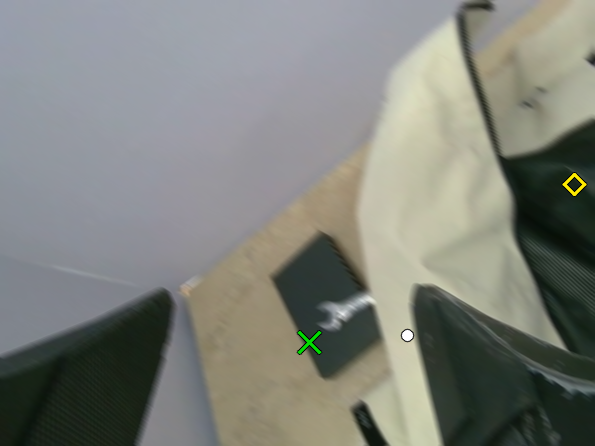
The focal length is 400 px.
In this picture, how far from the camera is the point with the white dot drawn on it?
It's 14.3 inches away.

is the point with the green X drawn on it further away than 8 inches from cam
Yes.

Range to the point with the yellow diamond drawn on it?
About 13.0 inches from the camera.

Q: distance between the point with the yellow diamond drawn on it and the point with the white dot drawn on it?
approx 7.8 inches

